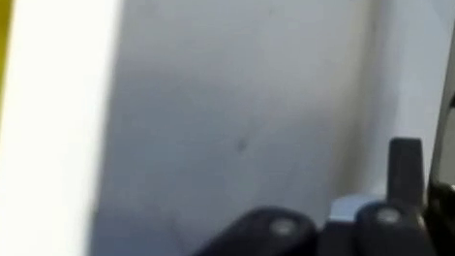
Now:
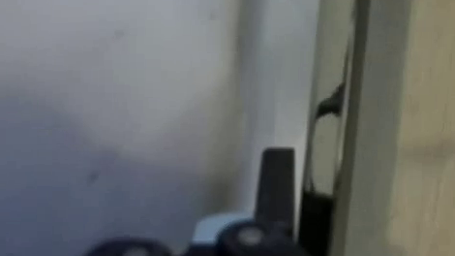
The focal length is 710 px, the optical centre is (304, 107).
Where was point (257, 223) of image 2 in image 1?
on the gripper
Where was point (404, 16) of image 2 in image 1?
out of view
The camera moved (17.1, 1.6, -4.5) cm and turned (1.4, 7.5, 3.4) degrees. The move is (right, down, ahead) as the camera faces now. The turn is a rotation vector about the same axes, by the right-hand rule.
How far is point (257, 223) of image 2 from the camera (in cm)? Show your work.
Match in image 1: it moves with the camera, so can't triangulate
Depth ≈ 12.4 cm
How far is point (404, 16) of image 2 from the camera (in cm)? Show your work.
Match in image 1: out of view, so can't triangulate
Depth ≈ 94.0 cm
